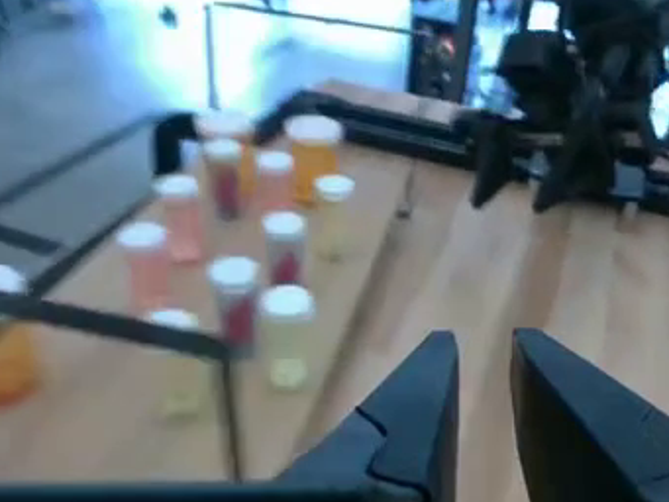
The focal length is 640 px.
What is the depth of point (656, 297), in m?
0.568
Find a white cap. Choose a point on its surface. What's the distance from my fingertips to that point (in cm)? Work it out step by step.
Where the fingertips would meet: pixel (483, 358), depth ≈ 11.0 cm
White cap: pixel (314, 130), depth ≈ 52.7 cm
Forward = object depth - fingertip depth = 52.7 - 11.0 = 41.7 cm
Right of the fingertips ≈ -10.1 cm
Down from the fingertips ≈ -11.6 cm
Distance = sqrt(forward^2 + right^2 + down^2) = sqrt(41.7^2 + (-10.1)^2 + (-11.6)^2) = 44.4 cm
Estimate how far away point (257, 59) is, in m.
3.291
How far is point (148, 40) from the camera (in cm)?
341.0
